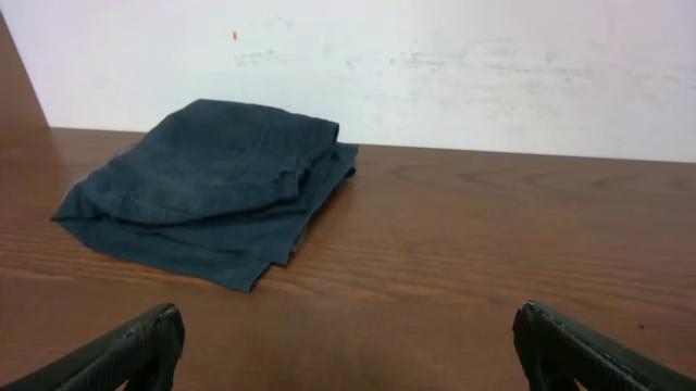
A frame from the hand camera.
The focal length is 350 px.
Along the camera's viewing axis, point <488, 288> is 336 millimeters out.
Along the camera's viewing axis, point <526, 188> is 508 millimeters out.
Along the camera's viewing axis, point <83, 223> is 349 millimeters out.
